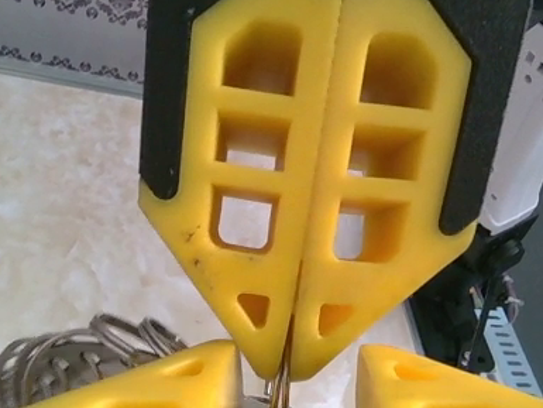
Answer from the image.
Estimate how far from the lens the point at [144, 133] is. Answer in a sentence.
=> That's 7.9 centimeters.
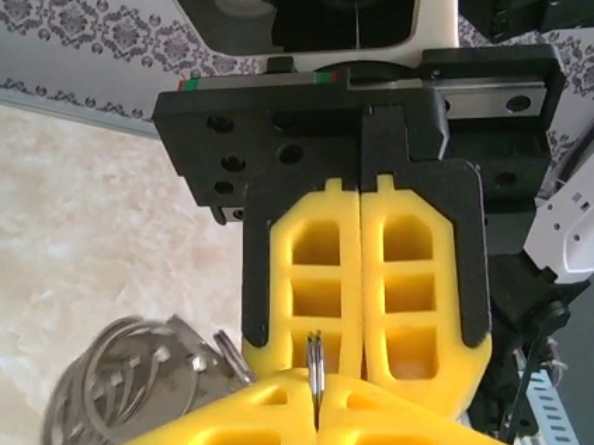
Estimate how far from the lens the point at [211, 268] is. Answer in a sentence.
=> That's 54.3 centimeters.
